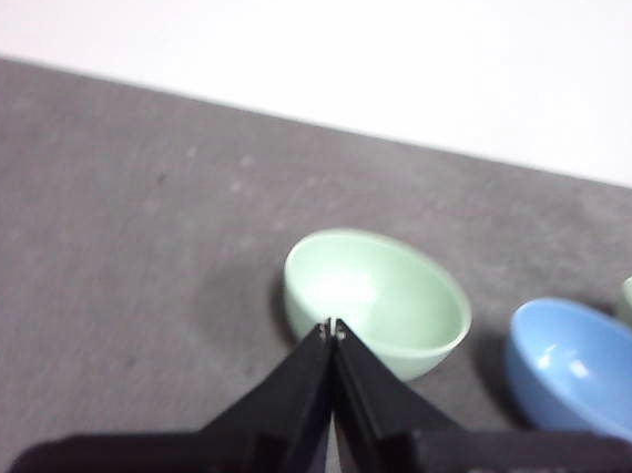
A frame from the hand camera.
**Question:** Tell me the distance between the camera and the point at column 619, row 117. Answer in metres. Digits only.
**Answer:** 0.940

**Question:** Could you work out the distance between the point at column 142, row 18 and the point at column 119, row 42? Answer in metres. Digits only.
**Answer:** 0.048

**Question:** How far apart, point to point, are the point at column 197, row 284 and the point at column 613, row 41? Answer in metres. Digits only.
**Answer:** 0.837

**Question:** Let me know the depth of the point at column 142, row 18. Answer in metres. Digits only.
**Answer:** 0.709

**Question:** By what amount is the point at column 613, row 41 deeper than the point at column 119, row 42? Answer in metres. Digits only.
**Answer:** 0.131

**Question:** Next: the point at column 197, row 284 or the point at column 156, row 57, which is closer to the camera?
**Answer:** point at column 197, row 284

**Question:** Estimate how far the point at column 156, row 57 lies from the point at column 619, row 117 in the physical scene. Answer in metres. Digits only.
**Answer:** 0.829

